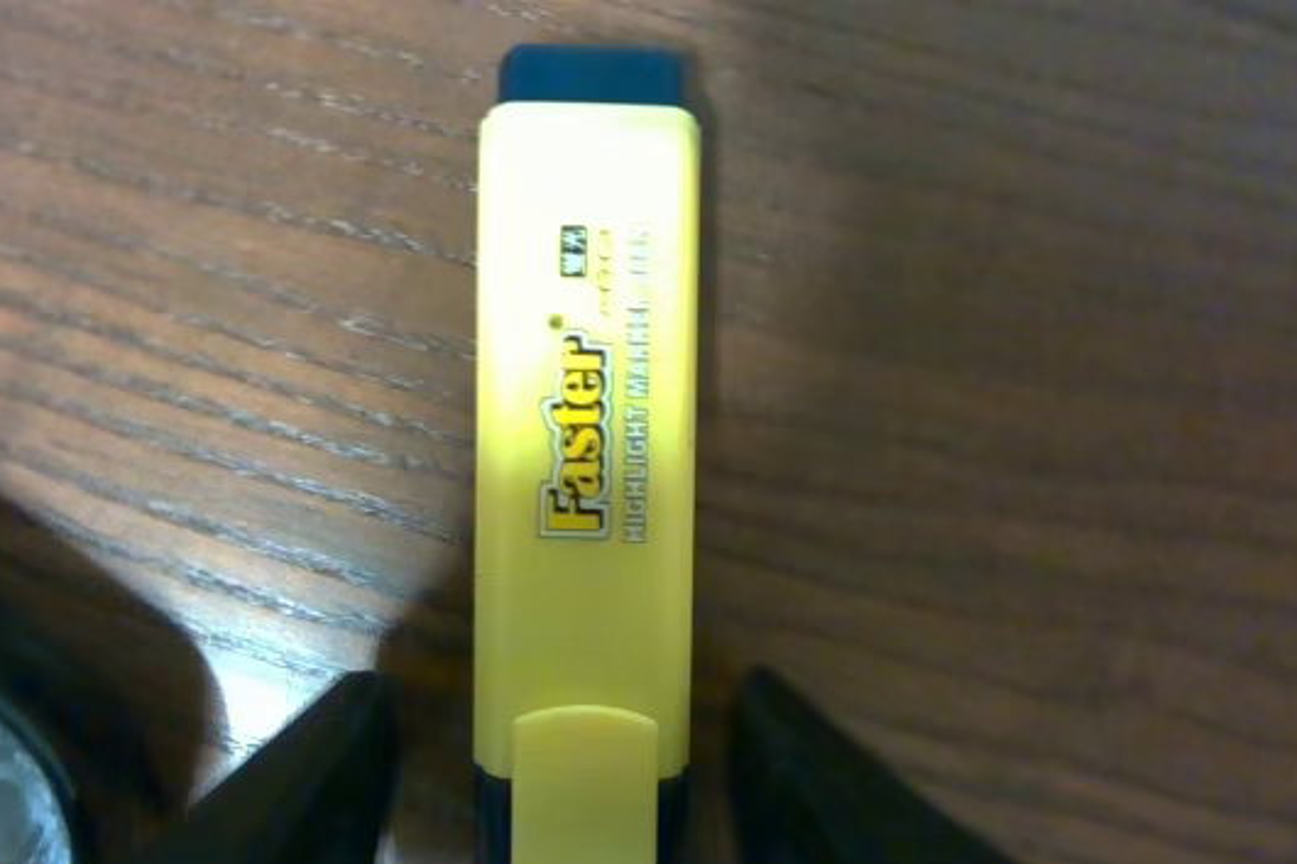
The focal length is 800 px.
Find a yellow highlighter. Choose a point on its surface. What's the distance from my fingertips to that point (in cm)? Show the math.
Where the fingertips would meet: pixel (551, 728), depth ≈ 9.5 cm
Yellow highlighter: pixel (586, 419), depth ≈ 8.7 cm
Ahead = object depth − fingertip depth = 8.7 − 9.5 = -0.8 cm
Right of the fingertips ≈ 0.4 cm
Down from the fingertips ≈ -3.7 cm
Total distance = √(ahead² + right² + down²) = √((-0.8)² + 0.4² + (-3.7)²) = 3.8 cm
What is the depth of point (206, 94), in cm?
10.2
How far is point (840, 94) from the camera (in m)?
0.104
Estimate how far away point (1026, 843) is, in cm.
10.1
